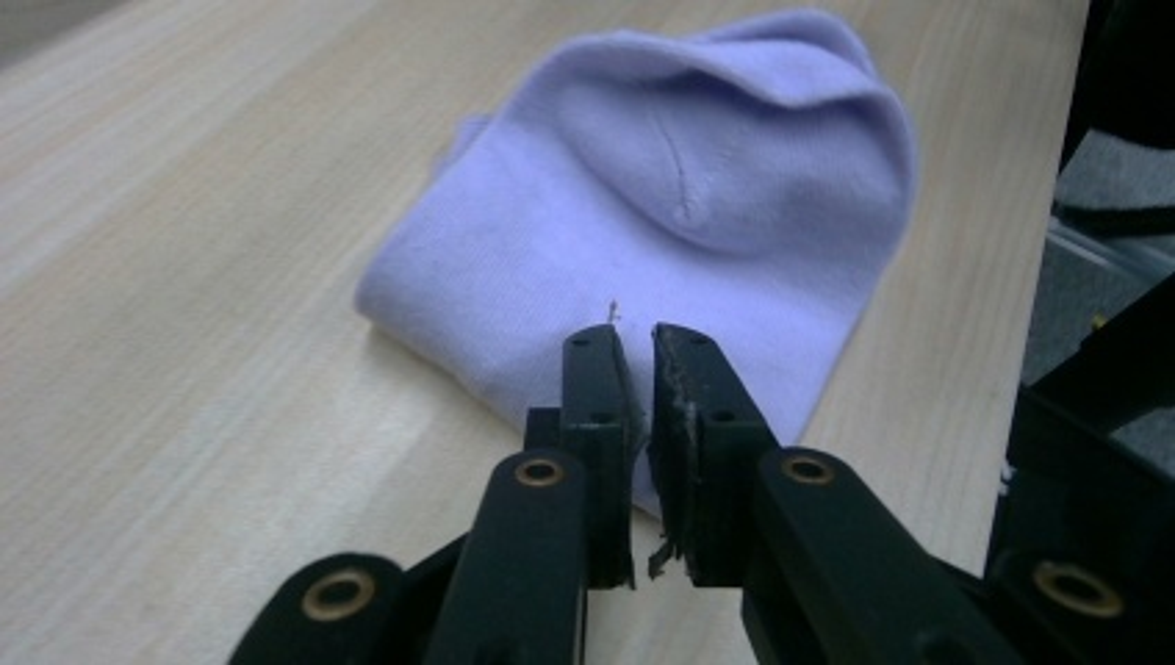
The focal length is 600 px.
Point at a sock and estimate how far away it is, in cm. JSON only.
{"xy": [680, 187], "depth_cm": 10.8}
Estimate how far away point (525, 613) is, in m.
0.049
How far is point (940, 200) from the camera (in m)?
0.172
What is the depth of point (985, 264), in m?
0.163
